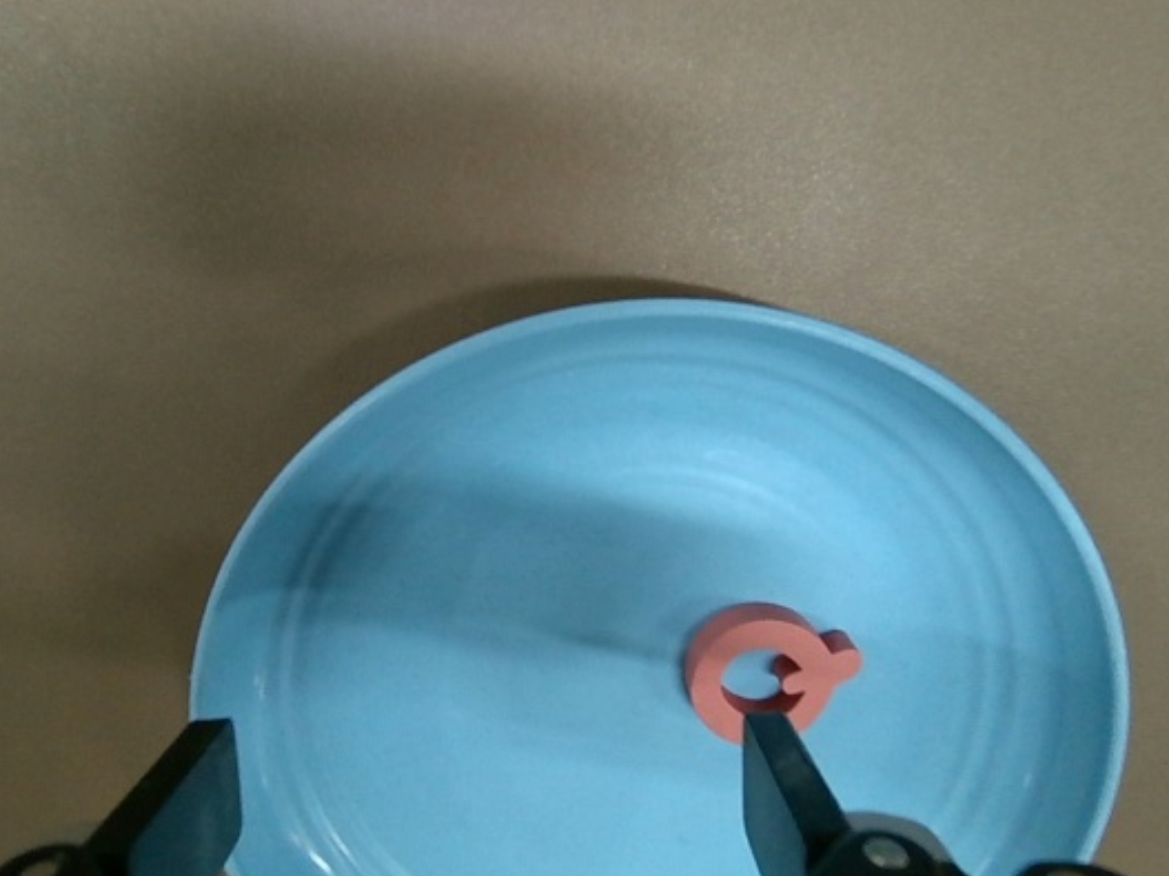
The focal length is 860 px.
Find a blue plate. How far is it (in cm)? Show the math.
Position in the image: (500, 544)
Edges: (202, 622), (1121, 622)
Size in pixels = 1121 - 202 = 919 px
True size: about 18.4 cm
Distance from the camera = focal length * true size / size in pixels = 860 * 18.4 / 919 = 17.2 cm
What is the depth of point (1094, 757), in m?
0.18
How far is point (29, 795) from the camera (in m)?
0.21
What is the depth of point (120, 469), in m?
0.19
